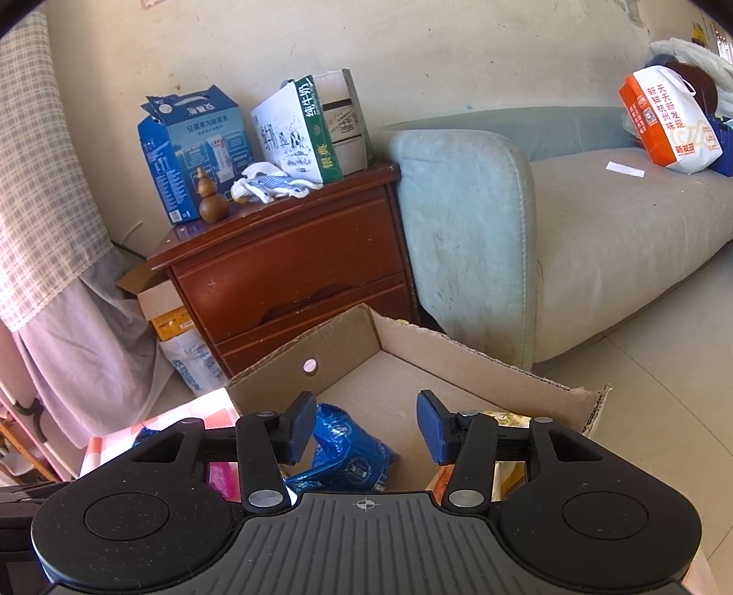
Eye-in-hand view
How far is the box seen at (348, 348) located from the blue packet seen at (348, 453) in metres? About 0.195m
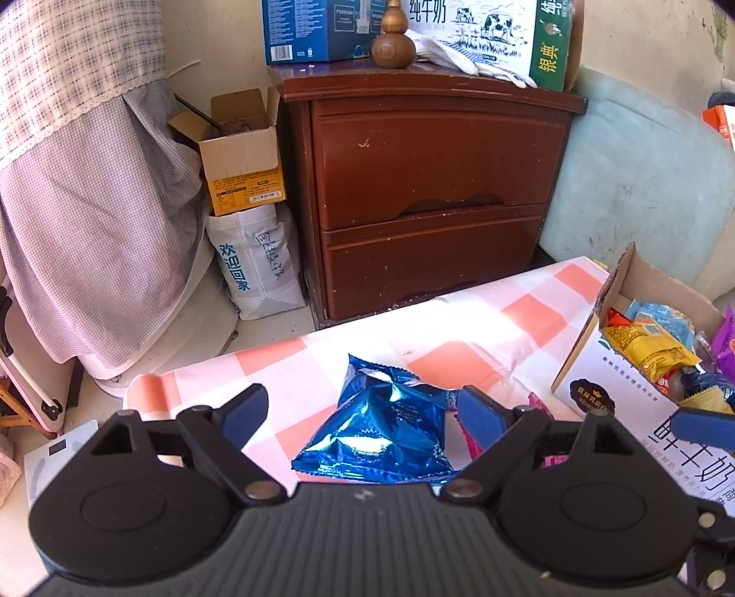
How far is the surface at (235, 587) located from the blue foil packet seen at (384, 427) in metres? About 0.138m
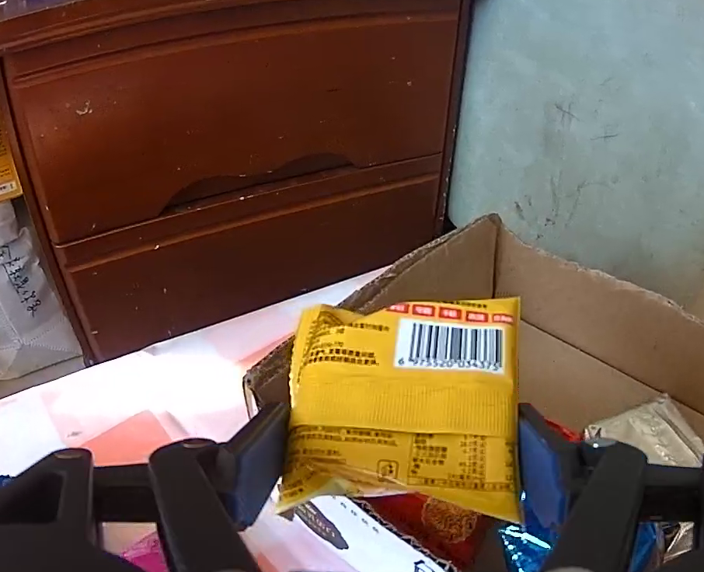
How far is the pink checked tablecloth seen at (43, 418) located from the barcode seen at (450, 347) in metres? About 0.265m
